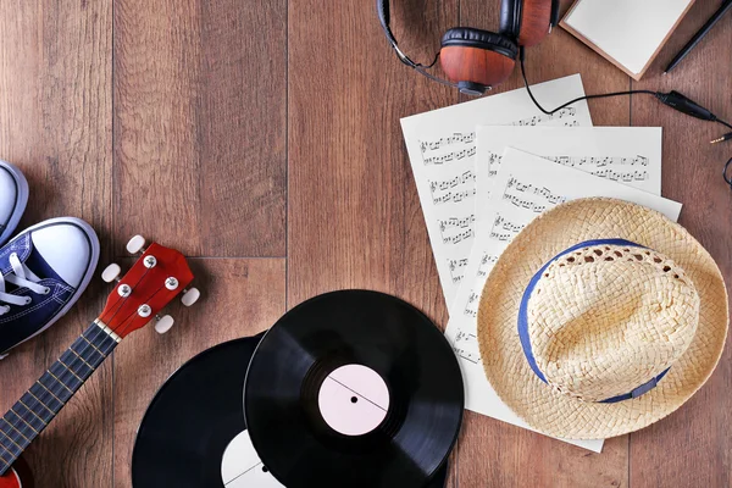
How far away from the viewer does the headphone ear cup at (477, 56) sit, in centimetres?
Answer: 91.7 centimetres
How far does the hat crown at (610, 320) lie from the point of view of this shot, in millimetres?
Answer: 870 millimetres
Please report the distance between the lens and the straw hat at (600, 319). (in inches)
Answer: 34.2 inches
